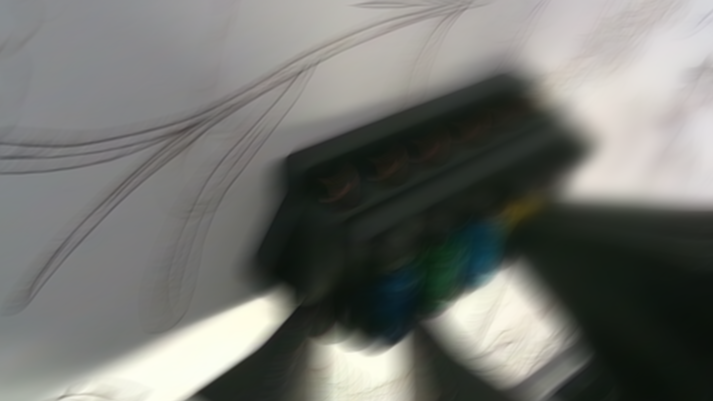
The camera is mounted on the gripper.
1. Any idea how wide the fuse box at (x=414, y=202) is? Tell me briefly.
Around 5.1 cm, I'd say.
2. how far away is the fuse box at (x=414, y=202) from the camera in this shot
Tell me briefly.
About 13.8 cm.
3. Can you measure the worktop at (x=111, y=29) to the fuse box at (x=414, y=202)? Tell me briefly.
Close to 7.2 cm.
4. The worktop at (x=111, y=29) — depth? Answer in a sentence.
The worktop at (x=111, y=29) sits about 9.7 cm away.
